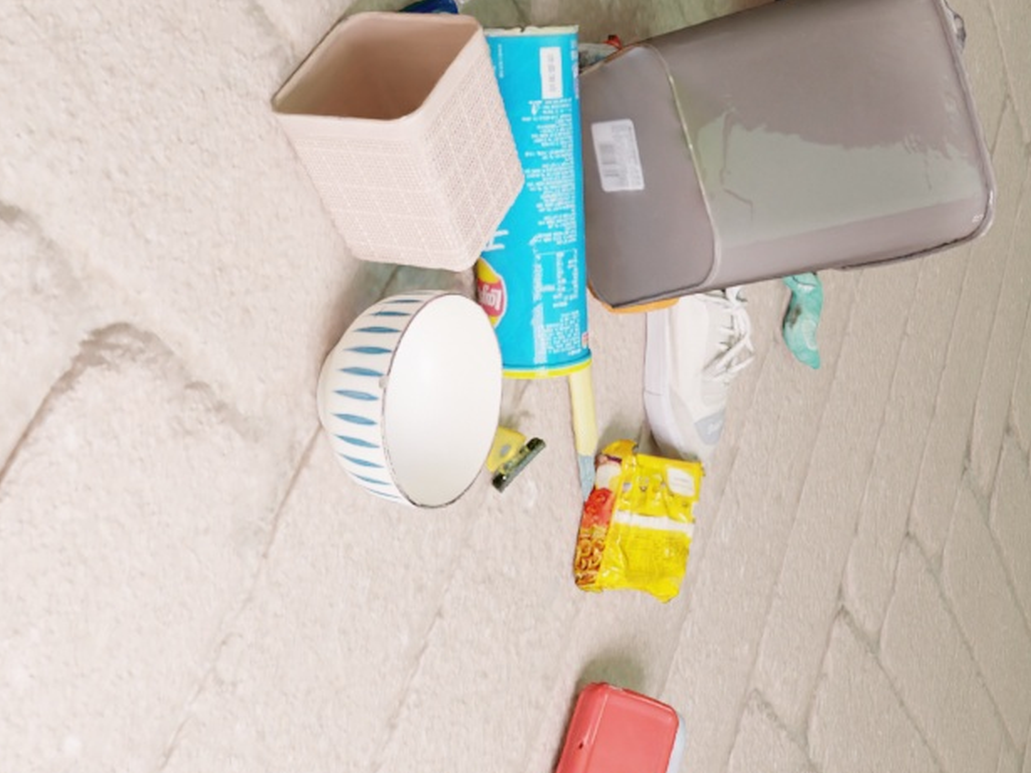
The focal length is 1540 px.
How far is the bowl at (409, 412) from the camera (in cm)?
83.1
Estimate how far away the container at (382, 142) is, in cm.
81.7
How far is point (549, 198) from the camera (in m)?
0.903
